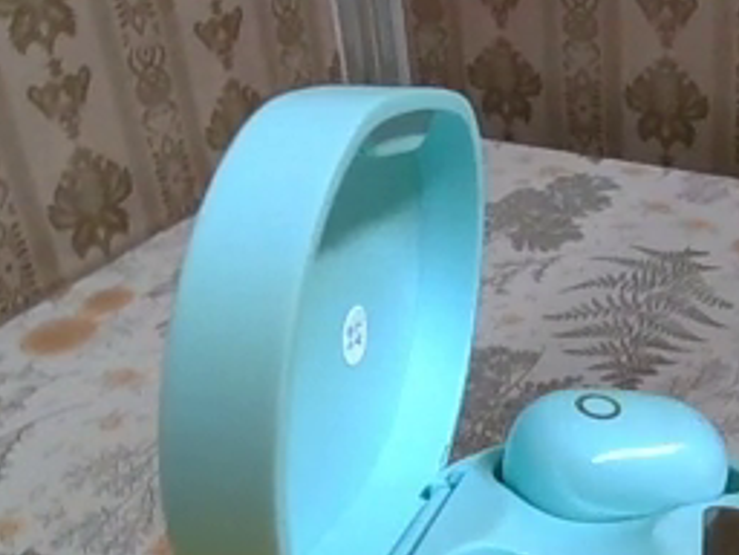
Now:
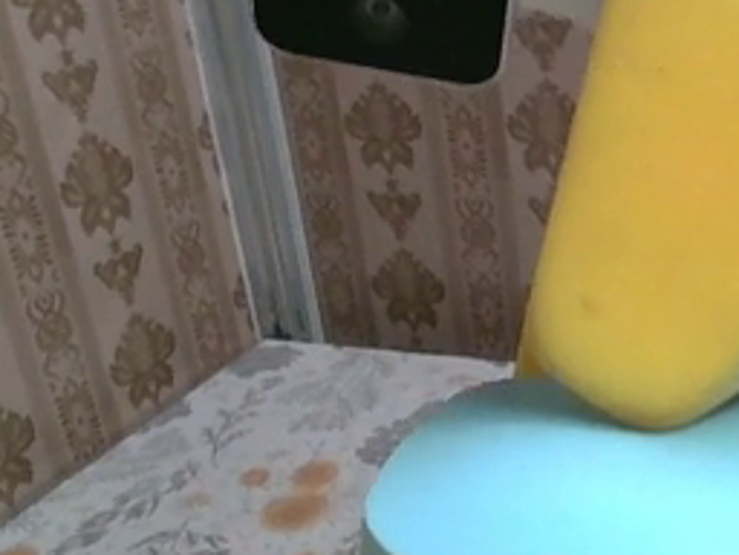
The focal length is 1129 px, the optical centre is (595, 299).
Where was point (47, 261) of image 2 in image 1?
[150, 13]
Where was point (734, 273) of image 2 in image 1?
moved
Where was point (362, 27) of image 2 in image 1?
moved
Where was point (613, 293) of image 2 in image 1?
moved
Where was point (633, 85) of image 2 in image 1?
moved
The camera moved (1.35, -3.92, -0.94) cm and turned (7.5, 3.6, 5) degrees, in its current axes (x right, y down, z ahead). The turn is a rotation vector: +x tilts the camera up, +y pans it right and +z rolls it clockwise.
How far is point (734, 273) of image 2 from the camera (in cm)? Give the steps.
Match in image 1: it moved, so can't triangulate
Estimated depth ≈ 8.4 cm
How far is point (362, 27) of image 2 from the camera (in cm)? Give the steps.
Match in image 1: it moved, so can't triangulate
Estimated depth ≈ 18.1 cm
